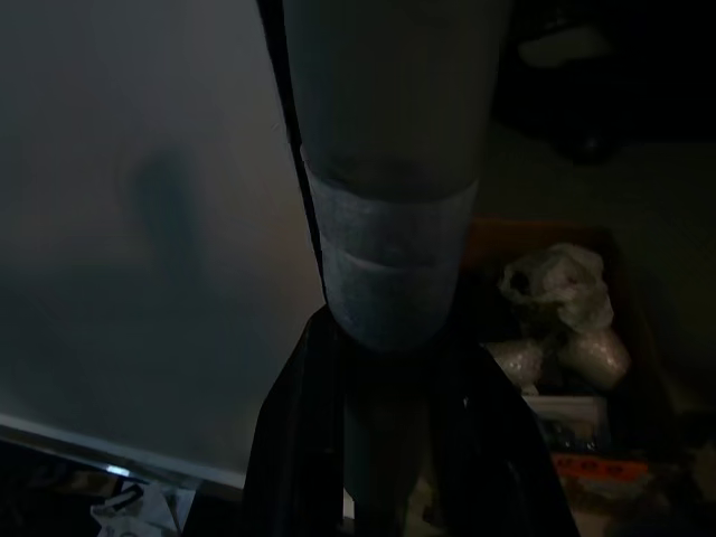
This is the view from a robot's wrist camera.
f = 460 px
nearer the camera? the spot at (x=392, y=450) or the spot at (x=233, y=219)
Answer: Looks like the spot at (x=392, y=450).
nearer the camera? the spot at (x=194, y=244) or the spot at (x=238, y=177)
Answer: Looks like the spot at (x=238, y=177).
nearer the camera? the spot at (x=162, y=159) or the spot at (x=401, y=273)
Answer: Looks like the spot at (x=401, y=273).
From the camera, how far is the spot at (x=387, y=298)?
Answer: Depth: 6.8 centimeters.
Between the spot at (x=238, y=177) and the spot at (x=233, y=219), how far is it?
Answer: It comes to 3.4 centimeters.
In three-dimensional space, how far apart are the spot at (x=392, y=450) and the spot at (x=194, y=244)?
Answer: The distance is about 22.9 centimeters.
